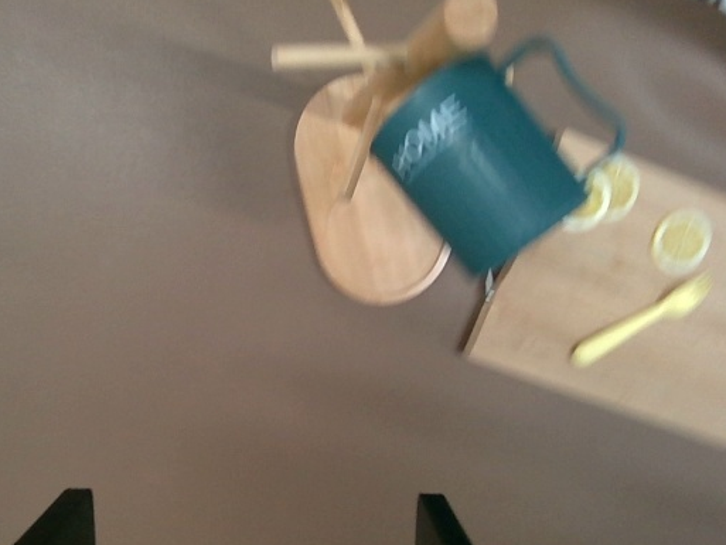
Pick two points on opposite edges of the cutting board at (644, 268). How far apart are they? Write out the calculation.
Physical size: about 24.4 cm
Opposite edges: (597, 402), (678, 174)
Size in pixels = sqrt((678 - 597)^2 + (402 - 174)^2) = 242 px
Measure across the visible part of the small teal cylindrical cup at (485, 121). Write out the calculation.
Physical size: about 9.4 cm
Opposite edges: (442, 68), (562, 216)
Size in pixels = sqrt((562 - 442)^2 + (216 - 68)^2) = 191 px
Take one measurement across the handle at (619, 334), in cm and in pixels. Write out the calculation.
Physical size: about 10.9 cm
Opposite edges: (570, 360), (664, 311)
Size in pixels = sqrt((664 - 570)^2 + (360 - 311)^2) = 106 px
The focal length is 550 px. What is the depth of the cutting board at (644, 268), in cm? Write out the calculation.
Distance = focal length * physical size / size in pixels = 550 * 24.4 / 242 = 55.5 cm
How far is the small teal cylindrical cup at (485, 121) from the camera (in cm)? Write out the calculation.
Distance = focal length * physical size / size in pixels = 550 * 9.4 / 191 = 27.1 cm
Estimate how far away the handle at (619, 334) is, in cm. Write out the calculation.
Distance = focal length * physical size / size in pixels = 550 * 10.9 / 106 = 56.6 cm
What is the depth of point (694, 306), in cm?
56.9
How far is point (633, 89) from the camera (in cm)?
52.8
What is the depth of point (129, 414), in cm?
56.8
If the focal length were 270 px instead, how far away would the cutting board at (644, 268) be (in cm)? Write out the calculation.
Distance = focal length * physical size / size in pixels = 270 * 24.4 / 242 = 27.2 cm
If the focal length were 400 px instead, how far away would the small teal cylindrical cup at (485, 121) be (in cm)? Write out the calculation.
Distance = focal length * physical size / size in pixels = 400 * 9.4 / 191 = 19.7 cm
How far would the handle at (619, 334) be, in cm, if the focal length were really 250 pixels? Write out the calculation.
Distance = focal length * physical size / size in pixels = 250 * 10.9 / 106 = 25.7 cm
